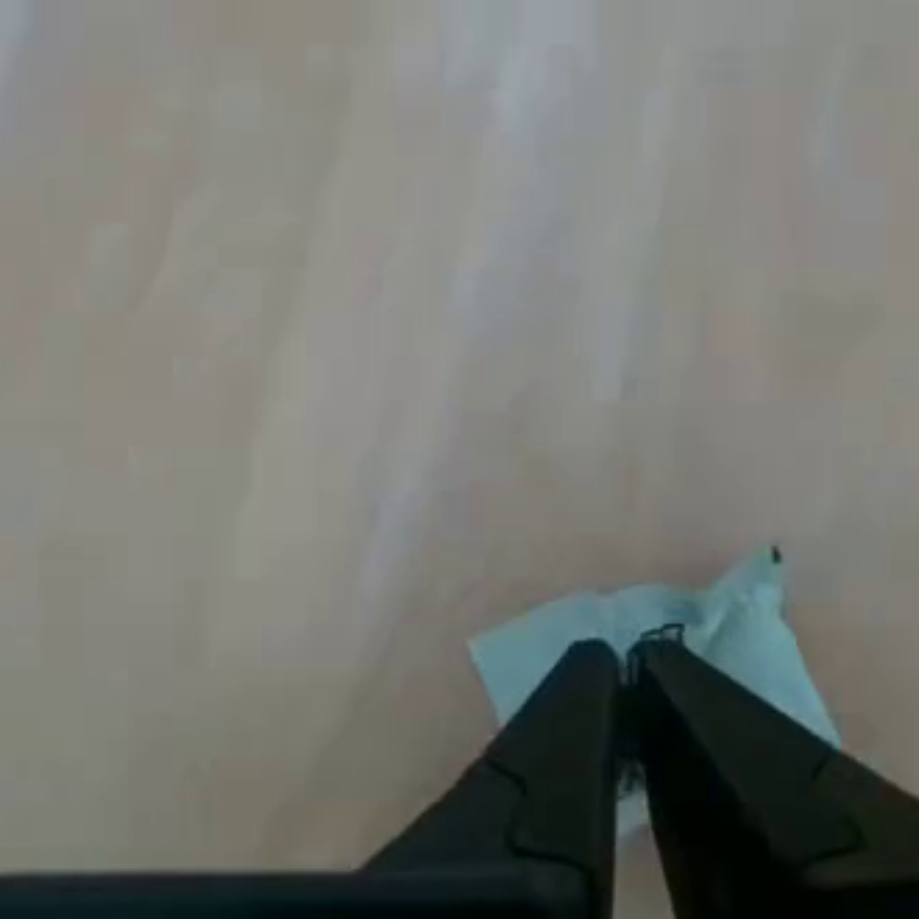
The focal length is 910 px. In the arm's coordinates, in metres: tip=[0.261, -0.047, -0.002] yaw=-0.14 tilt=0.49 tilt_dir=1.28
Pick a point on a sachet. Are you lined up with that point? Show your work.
Sachet: at (753, 597)
Going straight down, the gripper lands at: (604, 664)
Gap right in the picture ≈ 0.019 m
Gap up in the picture ≈ 0.009 m
Picture right, in the arm's axes = (cos(yaw), sin(yaw)) = (cos(-0.14), sin(-0.14)) = (0.990, -0.140)
Picture up, in the arm's axes = (-sin(yaw), cos(yaw)) = (0.140, 0.990)
Move = gap right × picture right + gap up × picture up = 0.019 × (0.990, -0.140) + 0.009 × (0.140, 0.990) = (0.020, 0.006) m
Target = tip + move = (0.261, -0.047) + (0.020, 0.006) = (0.281, -0.041) m
Length of the move = √(0.020² + 0.006²) = 0.021 m
Lined up (within 0.02 m)? 0.021 ≥ 0.02, so no
